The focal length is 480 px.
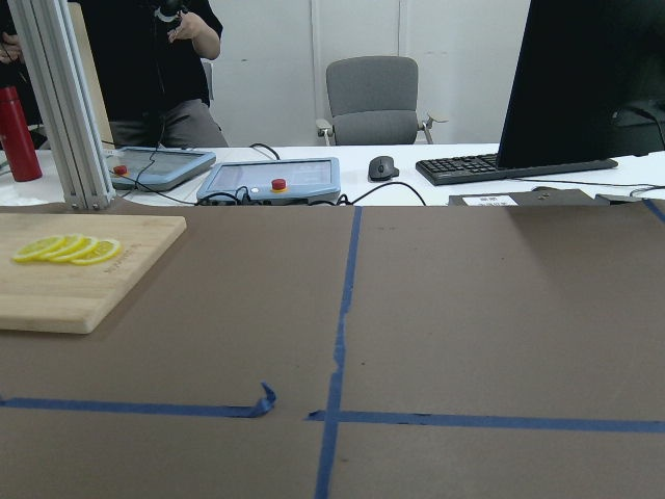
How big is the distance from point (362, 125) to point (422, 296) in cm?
186.1

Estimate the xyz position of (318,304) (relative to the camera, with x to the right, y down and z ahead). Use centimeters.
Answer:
(-1.5, 5.7, 48.5)

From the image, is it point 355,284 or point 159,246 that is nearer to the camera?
point 355,284

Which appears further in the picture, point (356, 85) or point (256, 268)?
point (356, 85)

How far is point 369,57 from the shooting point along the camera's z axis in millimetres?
2235

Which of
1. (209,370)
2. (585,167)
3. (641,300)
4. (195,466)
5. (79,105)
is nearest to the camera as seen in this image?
(195,466)

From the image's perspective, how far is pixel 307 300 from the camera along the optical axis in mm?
492

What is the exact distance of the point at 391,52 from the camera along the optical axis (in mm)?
2384

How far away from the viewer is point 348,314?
1.538ft

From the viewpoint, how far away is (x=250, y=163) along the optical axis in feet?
3.778

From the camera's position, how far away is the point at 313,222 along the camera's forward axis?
65.8 cm

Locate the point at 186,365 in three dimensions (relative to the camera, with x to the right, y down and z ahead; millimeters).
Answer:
(-126, 100, 411)

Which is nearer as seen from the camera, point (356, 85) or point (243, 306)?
point (243, 306)

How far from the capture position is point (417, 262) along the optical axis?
55.3cm

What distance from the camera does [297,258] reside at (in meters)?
0.573

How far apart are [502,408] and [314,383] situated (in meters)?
0.144

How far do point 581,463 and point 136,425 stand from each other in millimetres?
310

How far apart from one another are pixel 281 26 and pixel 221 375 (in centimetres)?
229.9

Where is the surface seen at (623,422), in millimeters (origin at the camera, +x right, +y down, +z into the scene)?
(207, 124, 341)

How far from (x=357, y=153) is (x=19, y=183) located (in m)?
0.850

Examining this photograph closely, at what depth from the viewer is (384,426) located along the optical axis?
1.133 feet

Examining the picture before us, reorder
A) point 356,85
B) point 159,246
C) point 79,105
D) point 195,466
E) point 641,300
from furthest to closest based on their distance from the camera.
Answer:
point 356,85, point 79,105, point 159,246, point 641,300, point 195,466

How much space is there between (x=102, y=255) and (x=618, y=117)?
2.458 ft
